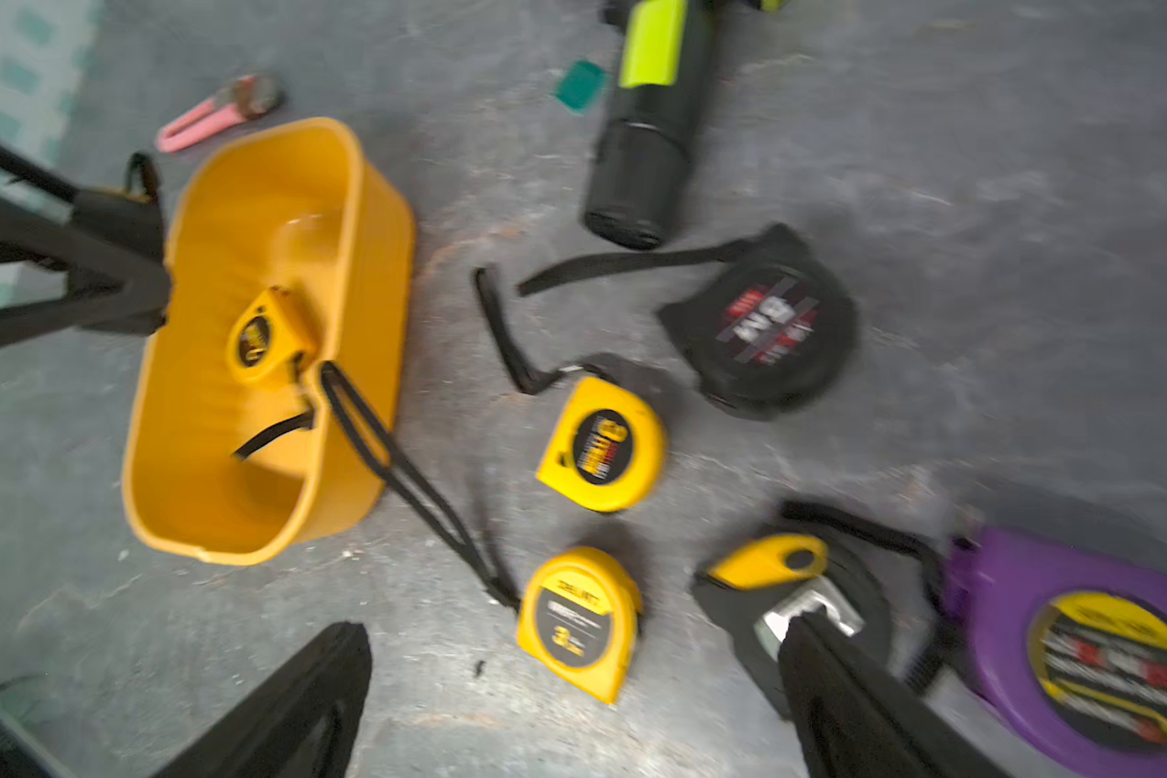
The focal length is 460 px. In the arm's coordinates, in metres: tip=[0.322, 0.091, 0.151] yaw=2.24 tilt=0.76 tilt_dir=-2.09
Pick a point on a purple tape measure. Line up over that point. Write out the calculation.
Purple tape measure: pixel (1099, 642)
Where the gripper would land: (675, 575)
Offset right in the picture: about 0.139 m
Offset up in the picture: about -0.009 m
Picture right, in the arm's axes = (cos(yaw), sin(yaw)) = (cos(2.24), sin(2.24)) = (-0.620, 0.784)
Picture up, in the arm's axes = (-sin(yaw), cos(yaw)) = (-0.784, -0.620)
Move = offset right * picture right + offset up * picture up = 0.139 * (-0.620, 0.784) + (-0.009) * (-0.784, -0.620) = (-0.079, 0.115) m
Target = tip + move = (0.322, 0.091) + (-0.079, 0.115) = (0.243, 0.206) m
Length of the move = sqrt((-0.079)^2 + 0.115^2) = 0.140 m
Lined up before the move (within 0.02 m)? 0.140 >= 0.02, so no
